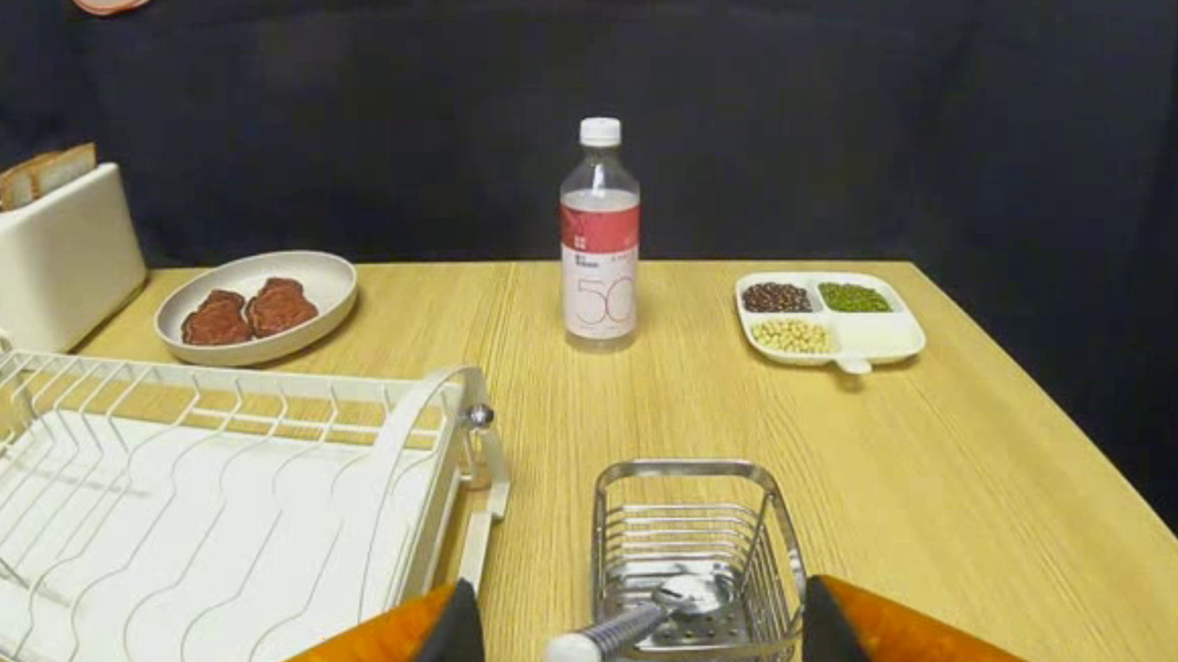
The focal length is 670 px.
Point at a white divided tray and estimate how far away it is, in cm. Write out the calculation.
Position in the image: (831, 319)
Opposite edges: (738, 316), (921, 326)
Span in pixels = sqrt((921 - 738)^2 + (326 - 316)^2) = 183 px
True span ≈ 15.3 cm
Distance from the camera = focal length * true span / span in pixels = 670 * 15.3 / 183 = 56.0 cm
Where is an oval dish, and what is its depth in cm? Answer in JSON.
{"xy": [256, 303], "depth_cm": 53.4}
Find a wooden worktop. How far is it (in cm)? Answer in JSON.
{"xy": [1004, 480], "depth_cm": 35.6}
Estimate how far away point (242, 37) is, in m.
0.60
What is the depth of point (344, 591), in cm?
27.9
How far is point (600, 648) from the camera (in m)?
0.16
